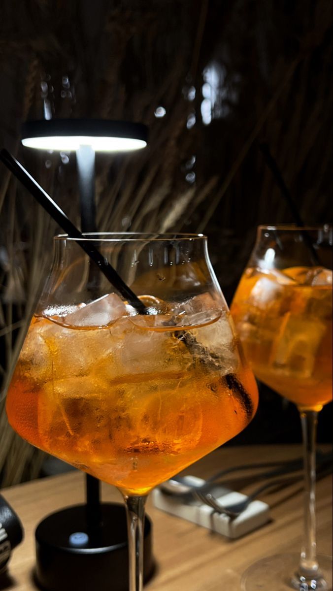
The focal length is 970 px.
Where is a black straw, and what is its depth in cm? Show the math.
Location: (288, 199)
Endpoints: (262, 144), (318, 264)
Size in pixels = √((318 - 262)² + (264 - 144)²) = 132 px
Physical size ≈ 9.5 cm
Depth = focal length · physical size / size in pixels = 970 · 9.5 / 132 = 69.8 cm
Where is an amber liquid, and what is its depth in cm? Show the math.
Location: (130, 397)
Endpoints: (8, 397), (256, 399)
Size in pixels = √((256 - 8)² + (399 - 397)²) = 248 px
Physical size ≈ 12.6 cm
Depth = focal length · physical size / size in pixels = 970 · 12.6 / 248 = 49.3 cm
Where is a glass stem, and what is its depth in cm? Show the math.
Location: (309, 494)
Endpoints: (309, 410), (309, 575)
Size in pixels = 575 - 410 = 165 px
Physical size ≈ 11.2 cm
Depth = focal length · physical size / size in pixels = 970 · 11.2 / 165 = 65.8 cm
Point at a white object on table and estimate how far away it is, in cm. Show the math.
Location: (209, 513)
Endpoints: (152, 497), (268, 520)
Size in pixels = √((268 - 152)² + (520 - 497)²) = 118 px
Physical size ≈ 8.6 cm
Depth = focal length · physical size / size in pixels = 970 · 8.6 / 118 = 70.7 cm
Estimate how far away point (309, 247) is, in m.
0.66
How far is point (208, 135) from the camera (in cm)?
89.7
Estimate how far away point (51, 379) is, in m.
0.50
